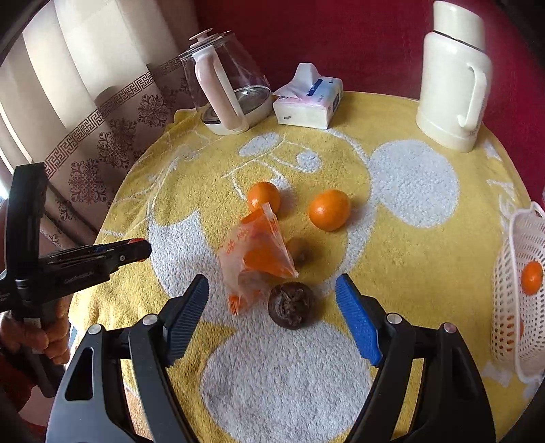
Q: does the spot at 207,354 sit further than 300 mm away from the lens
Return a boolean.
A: False
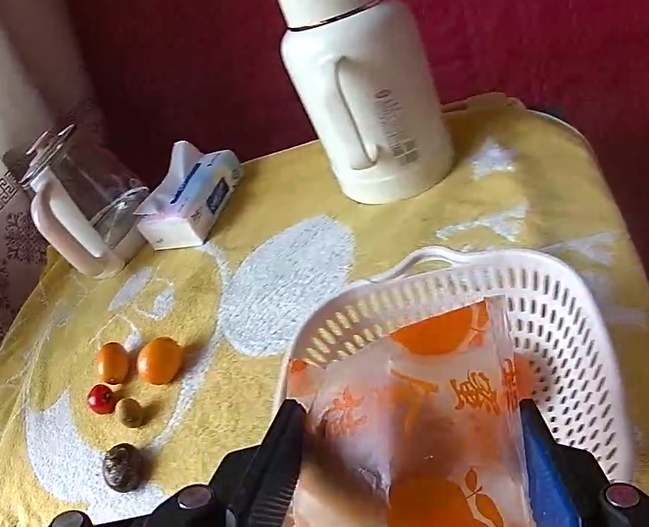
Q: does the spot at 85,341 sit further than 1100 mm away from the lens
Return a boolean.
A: False
